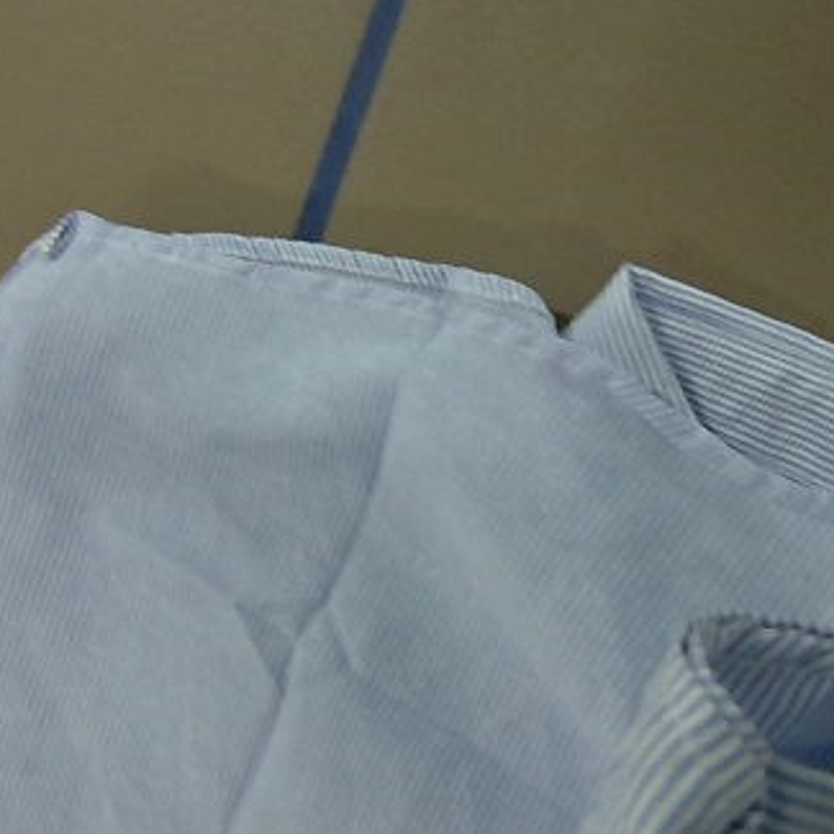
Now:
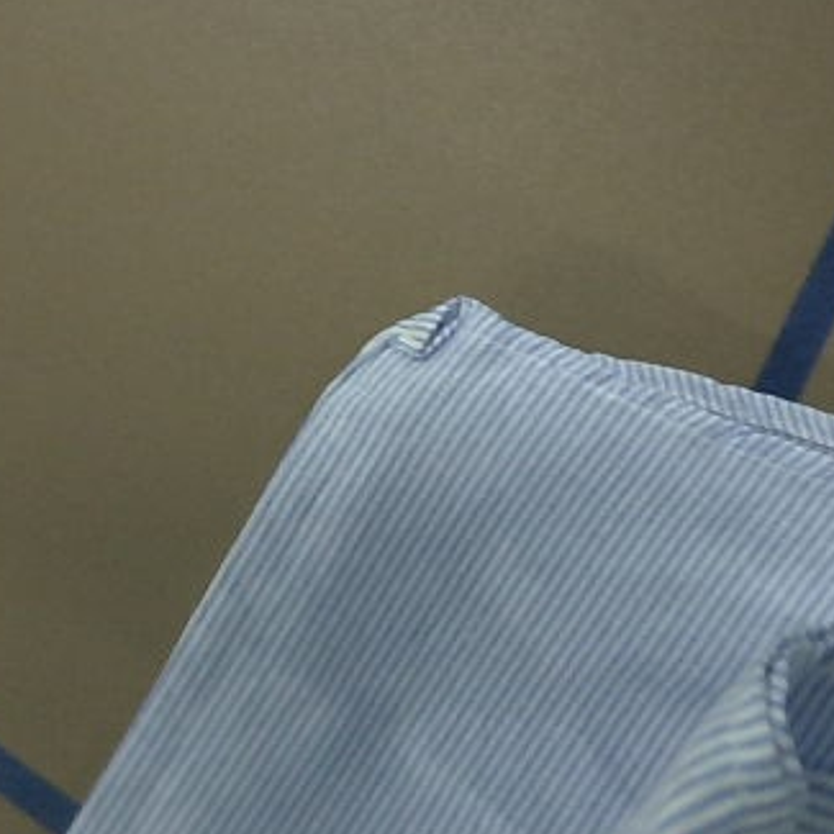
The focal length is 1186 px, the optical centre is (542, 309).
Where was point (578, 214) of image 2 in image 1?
[178, 121]
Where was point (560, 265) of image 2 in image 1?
[169, 159]
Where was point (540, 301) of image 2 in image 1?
[158, 186]
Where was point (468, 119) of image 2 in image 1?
[105, 59]
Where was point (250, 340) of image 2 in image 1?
out of view
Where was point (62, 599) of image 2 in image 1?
out of view
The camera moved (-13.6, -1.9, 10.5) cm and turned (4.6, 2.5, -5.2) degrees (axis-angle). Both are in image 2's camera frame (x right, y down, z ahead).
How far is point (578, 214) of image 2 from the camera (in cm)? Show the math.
Match in image 1: (178, 121)
Lens distortion: small
With the camera's turn undone = (178, 121) rotated by (-4.6, -2.5, 5.2) degrees = (139, 181)
Disparity in x = 139 − 578 = -439 px
Pixels from centre = 139 − 542 = -403 px
Depth = (focal length × move right − pixels from centre × move ahead) / disparity = (1186 × (-13.6) − (-403) × 10.5) / (-439) = (-16129.6 − (-4231.5)) / (-439) = -11898.1 / (-439) = 27.1 cm
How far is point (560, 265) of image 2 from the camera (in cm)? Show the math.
Match in image 1: (169, 159)
Lens distortion: small
With the camera's turn undone = (169, 159) rotated by (-4.6, -2.5, 5.2) degrees = (126, 218)
Disparity in x = 126 − 560 = -434 px
Pixels from centre = 126 − 542 = -416 px
Depth = (focal length × move right − pixels from centre × move ahead) / disparity = (1186 × (-13.6) − (-416) × 10.5) / (-434) = (-16129.6 − (-4368)) / (-434) = -11761.6 / (-434) = 27.1 cm
